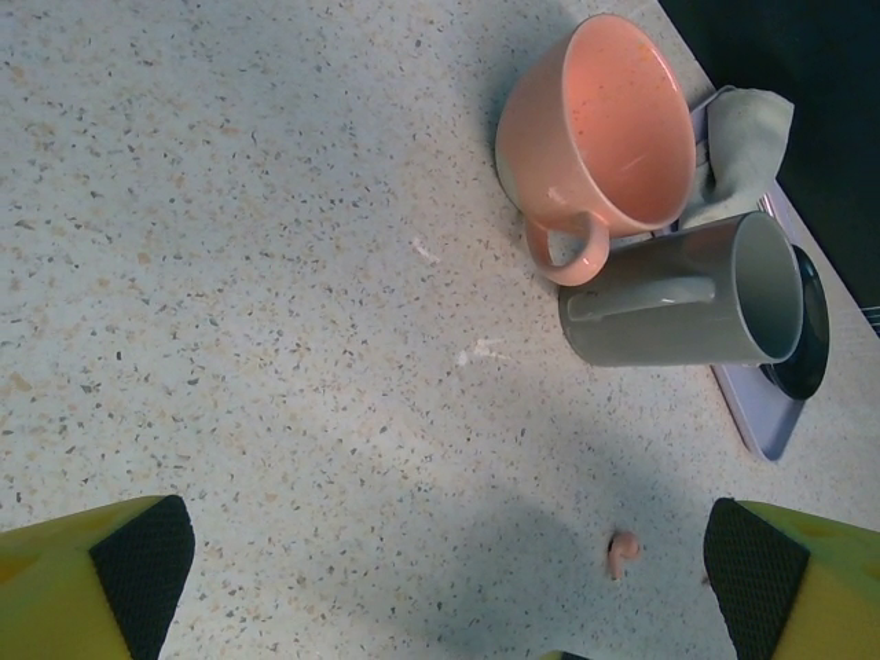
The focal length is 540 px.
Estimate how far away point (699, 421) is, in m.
0.434
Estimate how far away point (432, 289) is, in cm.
29.2
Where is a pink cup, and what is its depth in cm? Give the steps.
Position in the image: (594, 145)
Edges: (514, 202), (678, 86)
Size in the image = sqrt((678 - 514)^2 + (202 - 86)^2) = 201 px
Actual size: about 12.2 cm
Depth = focal length * actual size / size in the image = 540 * 12.2 / 201 = 32.8 cm
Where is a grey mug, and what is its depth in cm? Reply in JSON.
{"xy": [710, 294], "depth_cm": 26.2}
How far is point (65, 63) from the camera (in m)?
0.202
